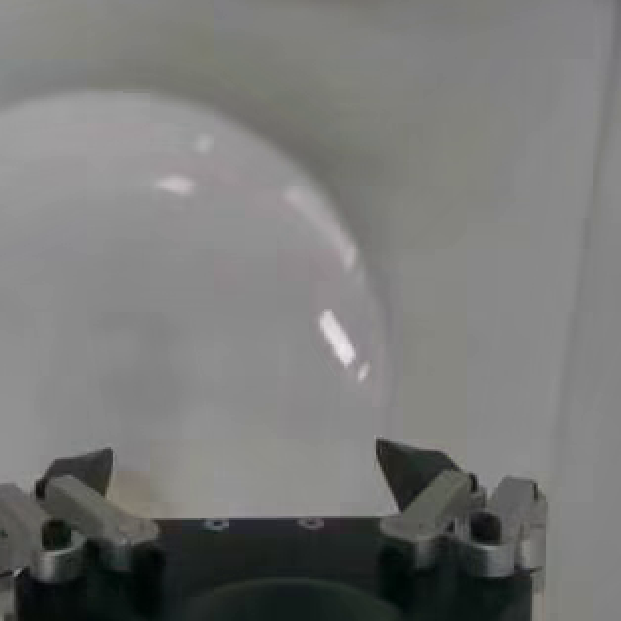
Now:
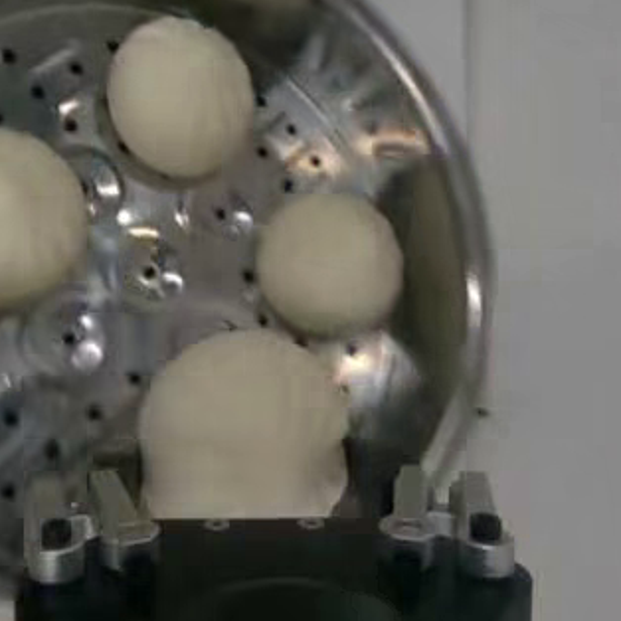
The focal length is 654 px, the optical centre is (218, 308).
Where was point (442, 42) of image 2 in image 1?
out of view
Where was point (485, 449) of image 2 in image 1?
out of view
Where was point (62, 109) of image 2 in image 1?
out of view
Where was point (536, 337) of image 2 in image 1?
out of view
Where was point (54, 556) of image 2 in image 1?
on the gripper
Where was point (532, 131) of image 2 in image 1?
out of view
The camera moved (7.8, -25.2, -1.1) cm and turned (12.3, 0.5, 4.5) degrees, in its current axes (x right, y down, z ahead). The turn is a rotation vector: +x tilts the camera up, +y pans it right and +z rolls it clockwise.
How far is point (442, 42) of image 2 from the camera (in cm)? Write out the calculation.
In image 1: out of view, so can't triangulate
Depth by eye ≈ 62.0 cm
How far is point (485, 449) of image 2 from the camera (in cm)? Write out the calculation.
In image 1: out of view, so can't triangulate
Depth by eye ≈ 54.0 cm
